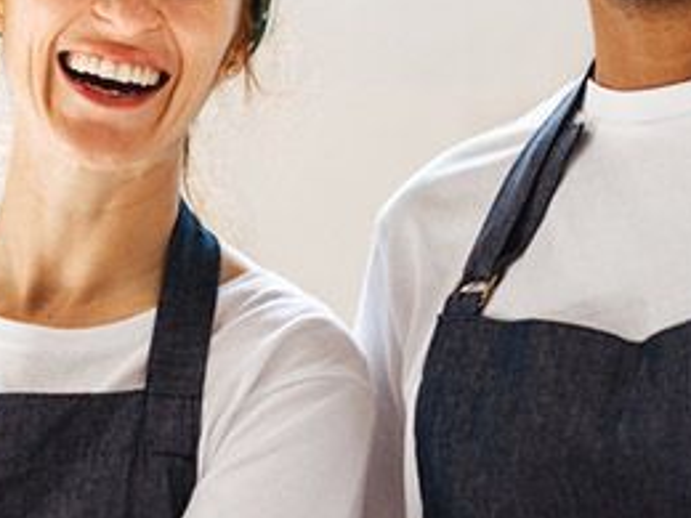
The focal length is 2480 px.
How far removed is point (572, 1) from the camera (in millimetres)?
4290

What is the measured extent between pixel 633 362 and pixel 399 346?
0.84ft

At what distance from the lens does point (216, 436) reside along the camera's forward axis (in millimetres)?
1880

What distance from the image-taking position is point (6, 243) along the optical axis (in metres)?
2.02

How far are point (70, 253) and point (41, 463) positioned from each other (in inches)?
7.3

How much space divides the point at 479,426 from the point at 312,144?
255 centimetres

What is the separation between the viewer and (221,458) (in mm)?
1863

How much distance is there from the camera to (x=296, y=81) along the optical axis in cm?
424

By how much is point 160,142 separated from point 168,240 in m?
0.11

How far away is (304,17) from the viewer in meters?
4.43

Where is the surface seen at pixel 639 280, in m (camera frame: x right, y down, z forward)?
(0.22, 0.02, 1.86)

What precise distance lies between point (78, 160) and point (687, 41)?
48 cm

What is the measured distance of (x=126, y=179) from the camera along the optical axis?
1968 millimetres

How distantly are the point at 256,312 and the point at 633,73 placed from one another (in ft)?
1.15

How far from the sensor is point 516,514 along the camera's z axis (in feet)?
6.11

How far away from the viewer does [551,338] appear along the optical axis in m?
1.86

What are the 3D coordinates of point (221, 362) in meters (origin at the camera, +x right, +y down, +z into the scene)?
(-0.09, 0.08, 1.92)

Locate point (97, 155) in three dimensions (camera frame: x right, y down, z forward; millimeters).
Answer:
(-191, -80, 1919)
